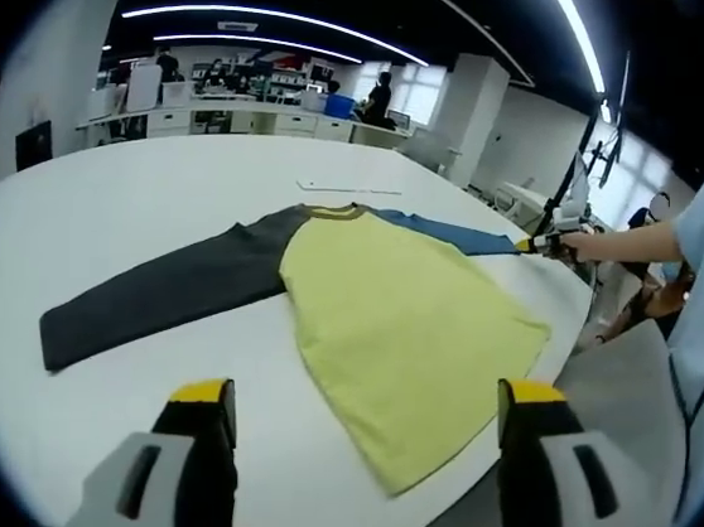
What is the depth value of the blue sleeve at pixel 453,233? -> That's 56.5 centimeters.
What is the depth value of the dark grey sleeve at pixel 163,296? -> That's 23.8 centimeters.
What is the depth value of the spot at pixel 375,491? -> That's 14.3 centimeters.
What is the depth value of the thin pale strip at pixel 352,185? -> That's 65.7 centimeters.
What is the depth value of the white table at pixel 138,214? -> That's 34.8 centimeters.
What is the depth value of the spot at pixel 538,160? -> That's 363.9 centimeters.
